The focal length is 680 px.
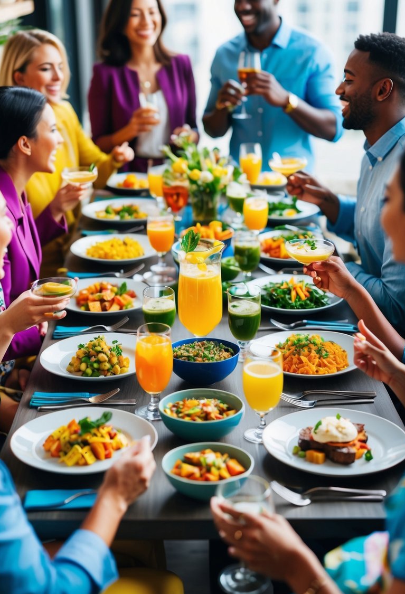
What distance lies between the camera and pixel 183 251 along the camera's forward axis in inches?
79.0

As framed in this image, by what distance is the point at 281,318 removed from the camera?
6.77 ft

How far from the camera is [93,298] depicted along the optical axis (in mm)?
2113

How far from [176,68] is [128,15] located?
400 millimetres

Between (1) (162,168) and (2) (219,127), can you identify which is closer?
(1) (162,168)

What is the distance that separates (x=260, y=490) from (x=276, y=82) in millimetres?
2641

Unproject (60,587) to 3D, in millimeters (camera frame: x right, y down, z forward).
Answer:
(-225, 462, 1074)

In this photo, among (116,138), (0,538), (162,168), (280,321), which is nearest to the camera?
(0,538)

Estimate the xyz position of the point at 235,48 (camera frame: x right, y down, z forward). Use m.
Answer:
(0.19, -1.42, 3.86)

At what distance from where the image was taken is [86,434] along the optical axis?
140 cm

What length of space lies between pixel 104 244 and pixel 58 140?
0.42 meters

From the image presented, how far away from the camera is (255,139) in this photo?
154 inches

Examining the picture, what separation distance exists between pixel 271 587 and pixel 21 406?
113 cm

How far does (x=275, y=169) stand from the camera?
3.03 metres

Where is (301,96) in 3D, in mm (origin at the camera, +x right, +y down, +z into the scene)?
(548, -1111, 3759)

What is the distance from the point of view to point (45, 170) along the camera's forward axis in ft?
8.21

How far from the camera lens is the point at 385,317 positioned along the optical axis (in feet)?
6.68

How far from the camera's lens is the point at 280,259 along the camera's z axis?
2.48 meters

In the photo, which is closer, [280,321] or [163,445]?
[163,445]

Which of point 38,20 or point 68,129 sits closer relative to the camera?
point 68,129

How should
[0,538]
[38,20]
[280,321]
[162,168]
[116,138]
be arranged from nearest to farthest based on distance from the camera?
[0,538] → [280,321] → [162,168] → [116,138] → [38,20]

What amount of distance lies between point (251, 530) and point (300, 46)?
3156 mm

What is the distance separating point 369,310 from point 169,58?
8.32 feet
